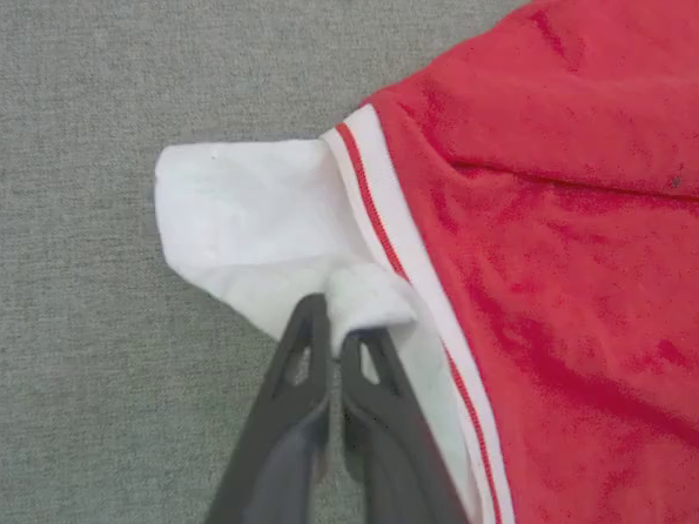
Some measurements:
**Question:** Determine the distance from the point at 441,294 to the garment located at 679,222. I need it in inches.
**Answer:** approximately 3.7 inches

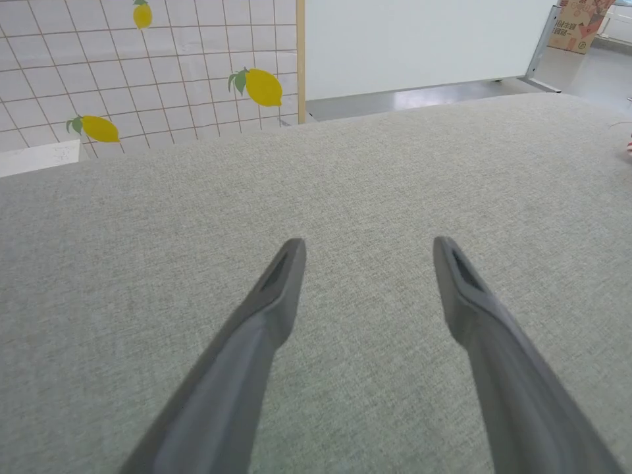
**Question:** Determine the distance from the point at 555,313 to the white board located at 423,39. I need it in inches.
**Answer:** approximately 46.1 inches

